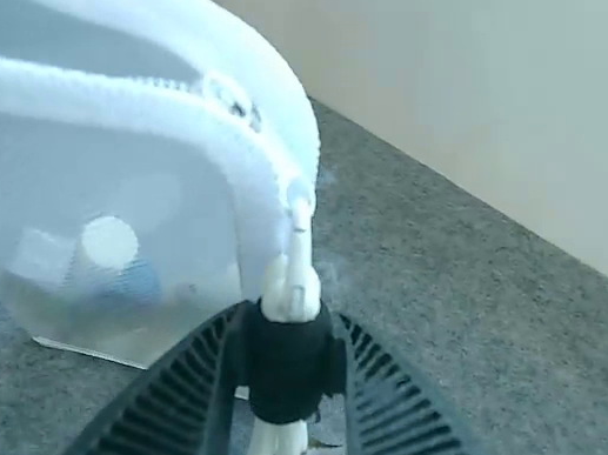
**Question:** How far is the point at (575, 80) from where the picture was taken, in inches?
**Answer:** Close to 13.9 in.

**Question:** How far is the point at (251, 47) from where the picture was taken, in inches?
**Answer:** Close to 3.9 in.

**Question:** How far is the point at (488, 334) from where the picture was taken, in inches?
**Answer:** Close to 12.7 in.

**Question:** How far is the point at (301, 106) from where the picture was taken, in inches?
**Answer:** Close to 4.3 in.

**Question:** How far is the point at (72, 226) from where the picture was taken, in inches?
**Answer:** Close to 6.3 in.

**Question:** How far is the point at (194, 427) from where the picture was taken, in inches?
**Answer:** Close to 3.5 in.

